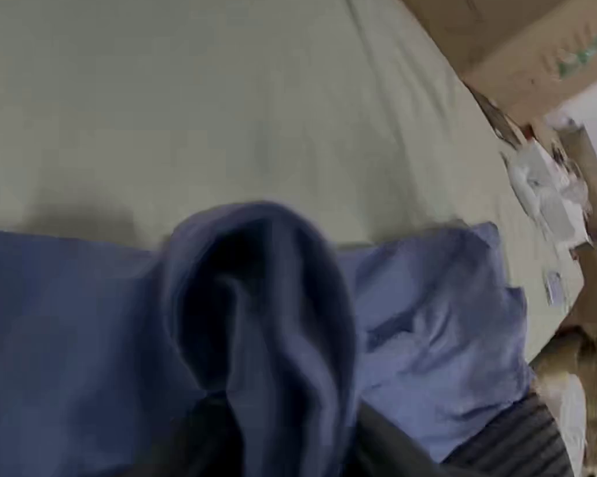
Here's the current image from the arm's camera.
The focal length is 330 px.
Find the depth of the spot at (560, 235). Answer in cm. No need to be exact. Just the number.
58
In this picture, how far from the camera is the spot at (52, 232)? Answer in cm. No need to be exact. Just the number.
12
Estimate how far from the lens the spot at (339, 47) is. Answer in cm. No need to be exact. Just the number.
32
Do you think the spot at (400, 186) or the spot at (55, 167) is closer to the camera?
spot at (55, 167)
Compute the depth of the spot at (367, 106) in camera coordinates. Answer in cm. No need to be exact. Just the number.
30
